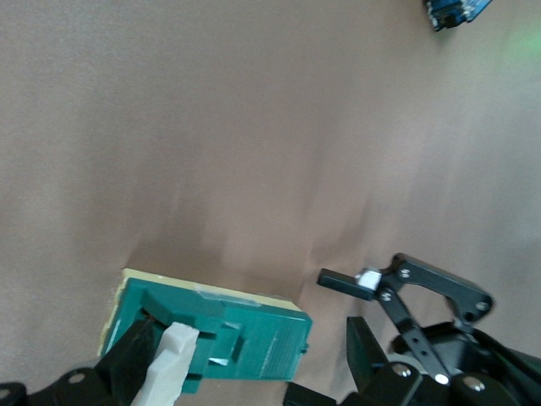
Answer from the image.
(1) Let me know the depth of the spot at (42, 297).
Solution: 167 mm
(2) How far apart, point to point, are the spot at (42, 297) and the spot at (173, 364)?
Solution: 88 mm
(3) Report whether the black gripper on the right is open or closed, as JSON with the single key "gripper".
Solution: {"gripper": "open"}
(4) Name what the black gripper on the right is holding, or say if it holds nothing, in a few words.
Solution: nothing visible
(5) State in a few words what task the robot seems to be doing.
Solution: handling a green plastic object
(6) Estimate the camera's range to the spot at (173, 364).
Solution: 131 mm
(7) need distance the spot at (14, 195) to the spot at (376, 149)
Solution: 232 mm
